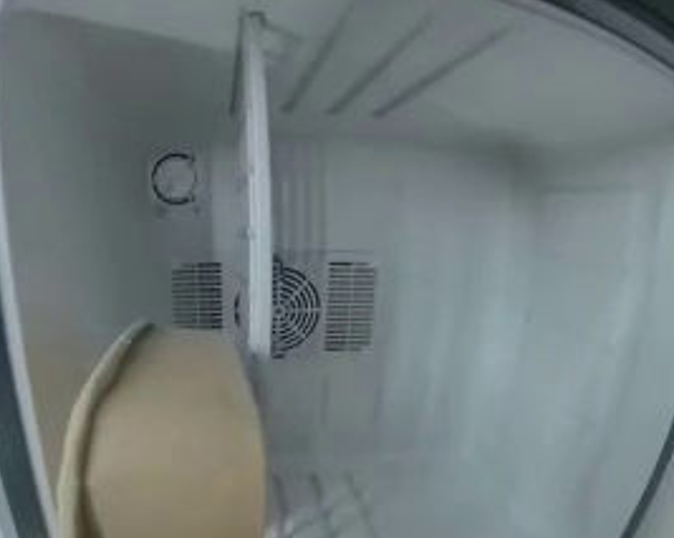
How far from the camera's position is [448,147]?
1.324 ft

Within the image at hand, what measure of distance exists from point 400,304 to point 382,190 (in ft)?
0.359

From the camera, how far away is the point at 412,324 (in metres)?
0.408

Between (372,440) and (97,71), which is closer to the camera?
(97,71)

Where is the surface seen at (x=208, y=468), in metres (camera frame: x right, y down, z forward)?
(-0.026, 0.044, 0.074)

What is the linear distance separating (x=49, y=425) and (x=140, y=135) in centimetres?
26.7

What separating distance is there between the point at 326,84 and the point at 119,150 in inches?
6.44

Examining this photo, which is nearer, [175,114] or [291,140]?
[175,114]

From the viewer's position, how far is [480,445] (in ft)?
1.390

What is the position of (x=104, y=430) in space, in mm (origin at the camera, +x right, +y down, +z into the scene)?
(-51, 36, 69)

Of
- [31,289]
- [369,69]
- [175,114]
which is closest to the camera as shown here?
[31,289]

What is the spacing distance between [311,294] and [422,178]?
0.155 m

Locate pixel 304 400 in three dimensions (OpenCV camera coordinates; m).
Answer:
(-0.028, 0.132, 0.383)

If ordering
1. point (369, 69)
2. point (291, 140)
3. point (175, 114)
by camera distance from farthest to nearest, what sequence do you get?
point (291, 140)
point (175, 114)
point (369, 69)

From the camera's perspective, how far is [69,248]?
18.9cm

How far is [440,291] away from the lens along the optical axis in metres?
0.414

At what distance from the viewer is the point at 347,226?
381 mm

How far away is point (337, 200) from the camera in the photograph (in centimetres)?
37.7

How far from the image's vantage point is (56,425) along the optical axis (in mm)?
154

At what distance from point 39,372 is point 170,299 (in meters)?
0.202

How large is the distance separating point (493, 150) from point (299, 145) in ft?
0.644

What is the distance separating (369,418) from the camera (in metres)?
0.405

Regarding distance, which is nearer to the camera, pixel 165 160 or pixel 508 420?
pixel 165 160
